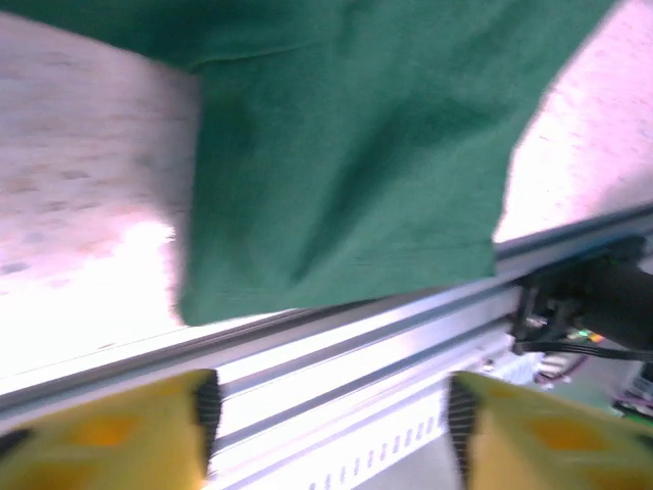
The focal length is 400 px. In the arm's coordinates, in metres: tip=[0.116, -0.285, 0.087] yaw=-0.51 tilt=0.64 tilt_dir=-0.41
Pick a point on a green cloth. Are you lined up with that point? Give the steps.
Green cloth: at (363, 121)
Going straight down, the gripper lands at: (217, 276)
Gap right in the image ≈ 0.066 m
Gap up in the image ≈ 0.051 m
Image right, in the arm's axes = (cos(yaw), sin(yaw)) = (cos(-0.51), sin(-0.51)) = (0.873, -0.488)
Image up, in the arm's axes = (-sin(yaw), cos(yaw)) = (0.488, 0.873)
Move = gap right · image right + gap up · image up = 0.066 · (0.873, -0.488) + 0.051 · (0.488, 0.873) = (0.083, 0.012) m
Target = tip + move = (0.116, -0.285) + (0.083, 0.012) = (0.199, -0.273) m
Length of the move = √(0.083² + 0.012²) = 0.084 m
Lined up (within 0.02 m)? 0.084 ≥ 0.02, so no
